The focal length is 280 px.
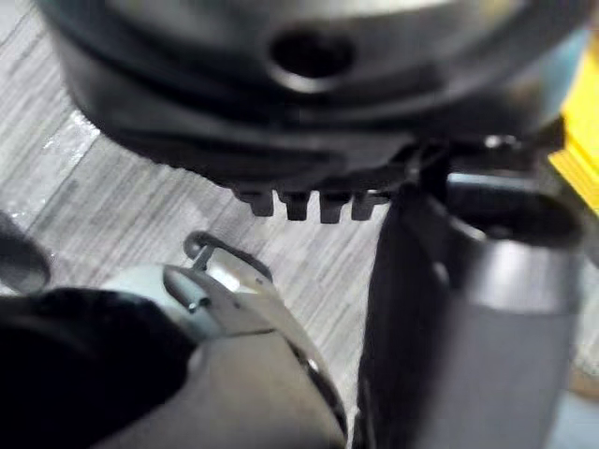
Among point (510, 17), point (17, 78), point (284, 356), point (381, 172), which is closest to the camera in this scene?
point (510, 17)

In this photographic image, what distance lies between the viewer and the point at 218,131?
2.03 inches

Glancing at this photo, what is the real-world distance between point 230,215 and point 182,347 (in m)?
0.499

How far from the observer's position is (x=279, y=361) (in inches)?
5.37

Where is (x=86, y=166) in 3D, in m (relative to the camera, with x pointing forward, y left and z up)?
(0.507, 0.410, 0.135)

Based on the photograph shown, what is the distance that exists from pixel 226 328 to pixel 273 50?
11.3 centimetres

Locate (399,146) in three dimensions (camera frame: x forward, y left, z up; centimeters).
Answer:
(5.3, -1.6, 1.8)

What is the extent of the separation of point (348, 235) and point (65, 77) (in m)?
0.594

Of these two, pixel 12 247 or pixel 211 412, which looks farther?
pixel 12 247

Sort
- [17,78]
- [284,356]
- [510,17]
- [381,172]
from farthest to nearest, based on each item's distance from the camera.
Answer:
[17,78] → [284,356] → [381,172] → [510,17]

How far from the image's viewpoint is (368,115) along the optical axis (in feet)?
0.156

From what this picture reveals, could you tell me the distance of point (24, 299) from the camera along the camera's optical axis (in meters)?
0.075

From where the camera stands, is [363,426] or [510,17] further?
[363,426]

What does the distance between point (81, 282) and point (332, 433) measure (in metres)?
0.614

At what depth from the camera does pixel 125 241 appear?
0.542m

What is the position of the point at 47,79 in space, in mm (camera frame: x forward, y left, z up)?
(475, 460, 281)

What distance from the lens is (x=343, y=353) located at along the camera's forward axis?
2.251 ft

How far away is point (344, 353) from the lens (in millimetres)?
687

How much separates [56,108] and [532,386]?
702mm

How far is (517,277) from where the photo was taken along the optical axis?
0.043 m

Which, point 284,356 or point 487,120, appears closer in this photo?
point 487,120

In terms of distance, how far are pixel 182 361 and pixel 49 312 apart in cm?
3.8

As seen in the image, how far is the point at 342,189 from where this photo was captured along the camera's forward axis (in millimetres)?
79
